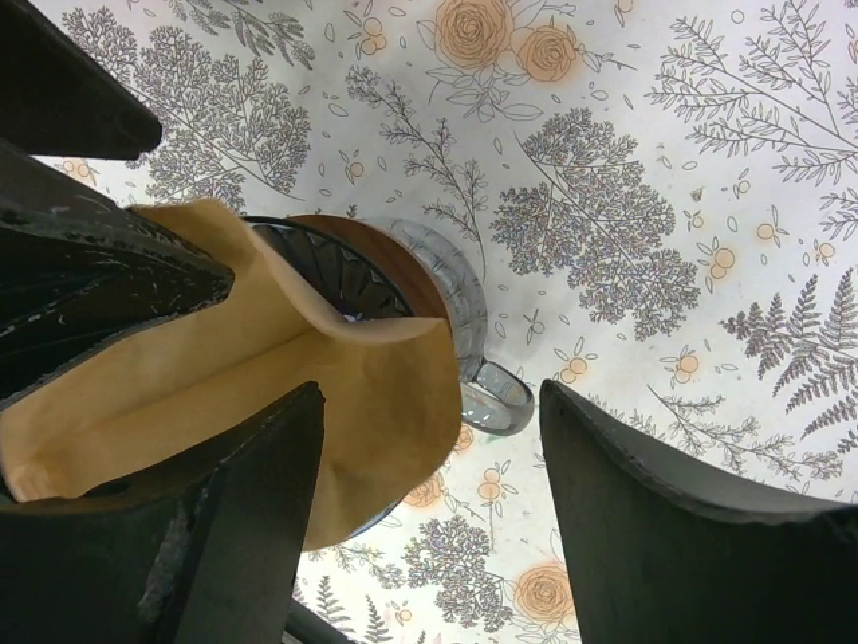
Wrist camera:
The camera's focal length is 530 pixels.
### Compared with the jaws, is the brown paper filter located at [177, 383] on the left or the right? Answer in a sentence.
The side of the gripper that the brown paper filter located at [177, 383] is on is the left.

